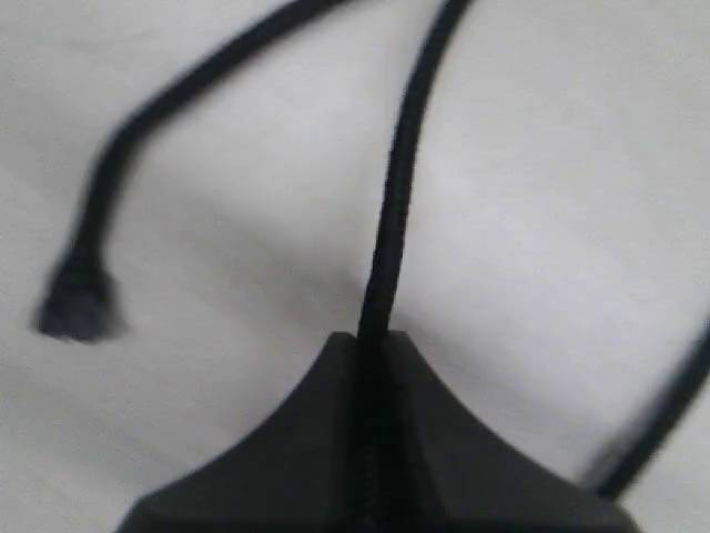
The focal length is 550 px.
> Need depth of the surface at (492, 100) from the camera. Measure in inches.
Close to 6.4 in.
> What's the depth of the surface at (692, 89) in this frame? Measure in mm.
Close to 163 mm.
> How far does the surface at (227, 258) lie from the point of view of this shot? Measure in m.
0.168 m.
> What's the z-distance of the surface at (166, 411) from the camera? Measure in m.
The depth is 0.172 m.
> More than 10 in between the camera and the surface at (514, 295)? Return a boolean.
false
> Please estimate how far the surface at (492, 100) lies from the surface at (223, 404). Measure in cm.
I'd say 12.4 cm.
